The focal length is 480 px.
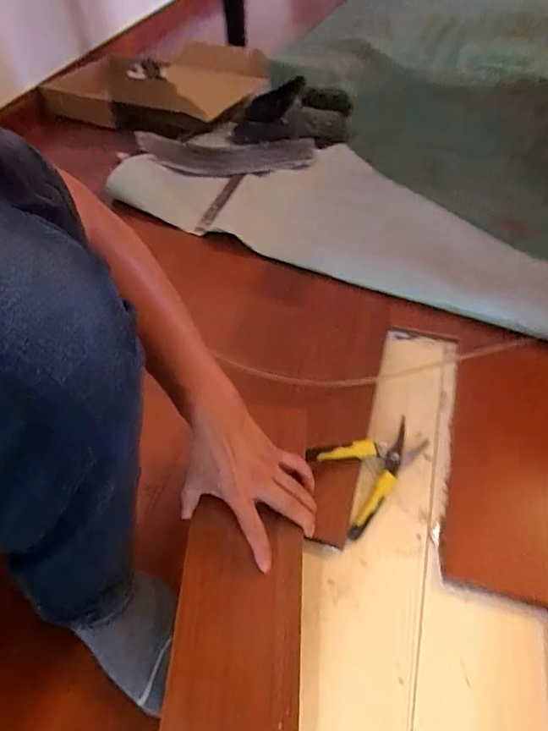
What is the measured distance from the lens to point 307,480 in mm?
561

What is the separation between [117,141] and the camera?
52.70 inches

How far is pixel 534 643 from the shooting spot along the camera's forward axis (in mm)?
535

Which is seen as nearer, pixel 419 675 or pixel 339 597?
pixel 419 675

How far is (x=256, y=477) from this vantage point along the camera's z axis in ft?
1.716

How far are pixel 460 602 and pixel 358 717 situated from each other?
0.566 feet

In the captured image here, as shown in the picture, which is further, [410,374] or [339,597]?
[410,374]

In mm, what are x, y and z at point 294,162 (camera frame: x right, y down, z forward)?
(54, -526, 1235)

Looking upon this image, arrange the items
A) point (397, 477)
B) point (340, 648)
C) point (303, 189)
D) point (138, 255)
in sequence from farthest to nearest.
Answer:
point (303, 189) > point (397, 477) > point (340, 648) > point (138, 255)

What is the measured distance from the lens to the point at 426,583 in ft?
1.915

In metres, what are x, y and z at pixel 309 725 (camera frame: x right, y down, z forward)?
(0.038, 0.386, 0.510)

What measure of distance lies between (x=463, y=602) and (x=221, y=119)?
1.285 m

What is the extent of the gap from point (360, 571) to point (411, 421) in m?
0.238

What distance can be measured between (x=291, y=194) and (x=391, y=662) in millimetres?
1041

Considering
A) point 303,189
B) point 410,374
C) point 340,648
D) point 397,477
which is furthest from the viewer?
point 303,189

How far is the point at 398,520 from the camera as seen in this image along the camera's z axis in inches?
24.98

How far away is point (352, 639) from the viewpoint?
55.2 centimetres

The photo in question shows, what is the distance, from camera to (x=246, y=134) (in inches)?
50.77

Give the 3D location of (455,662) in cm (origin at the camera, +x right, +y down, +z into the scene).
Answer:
(20.2, 33.0, 52.8)

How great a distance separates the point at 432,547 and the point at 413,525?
3.4 cm

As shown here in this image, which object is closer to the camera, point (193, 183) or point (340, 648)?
point (340, 648)

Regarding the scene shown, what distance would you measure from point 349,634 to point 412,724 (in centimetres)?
10.1

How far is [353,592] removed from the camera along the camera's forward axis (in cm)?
58.0
